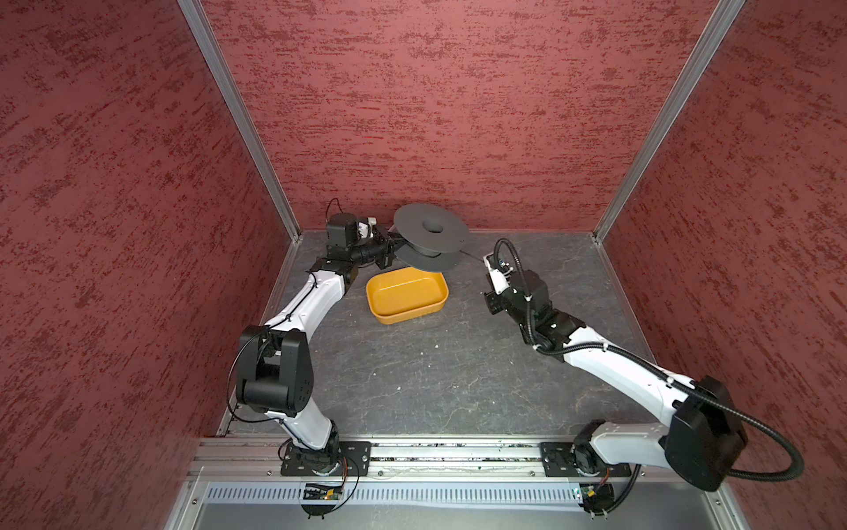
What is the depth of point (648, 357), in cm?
97.6
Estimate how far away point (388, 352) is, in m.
0.934
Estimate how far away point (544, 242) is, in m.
1.219
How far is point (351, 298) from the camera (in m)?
1.059
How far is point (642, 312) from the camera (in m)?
1.032
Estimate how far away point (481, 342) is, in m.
0.958
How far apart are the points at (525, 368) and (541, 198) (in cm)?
59.4
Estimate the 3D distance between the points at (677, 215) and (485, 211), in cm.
57.4
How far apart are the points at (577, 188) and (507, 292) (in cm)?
60.9
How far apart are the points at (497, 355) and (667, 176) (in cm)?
71.1
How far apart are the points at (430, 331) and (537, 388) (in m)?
0.338
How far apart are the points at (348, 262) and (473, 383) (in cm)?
48.4
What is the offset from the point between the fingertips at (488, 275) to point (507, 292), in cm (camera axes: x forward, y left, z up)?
-11.5, -2.3, -3.4
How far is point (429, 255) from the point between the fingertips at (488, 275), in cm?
16.0
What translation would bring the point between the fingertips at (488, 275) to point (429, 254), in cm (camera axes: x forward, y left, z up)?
0.2, 15.2, 5.4
